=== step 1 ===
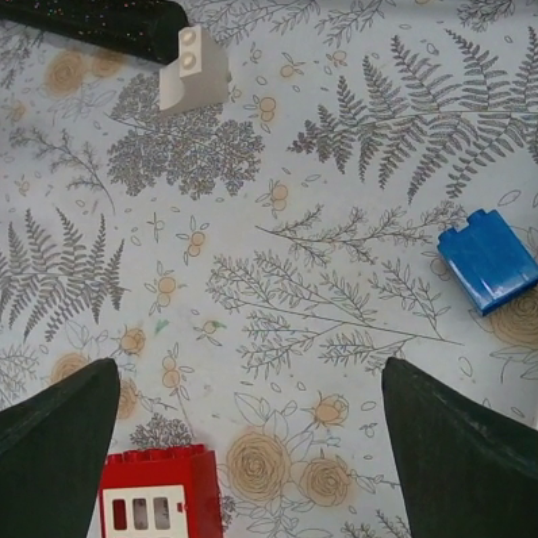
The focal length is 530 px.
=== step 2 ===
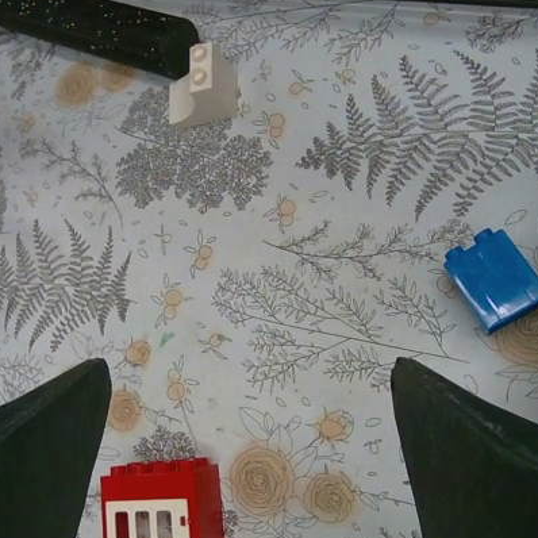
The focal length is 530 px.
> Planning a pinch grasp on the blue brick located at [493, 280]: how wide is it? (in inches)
1.3 inches
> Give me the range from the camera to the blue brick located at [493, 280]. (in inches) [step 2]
9.7 inches
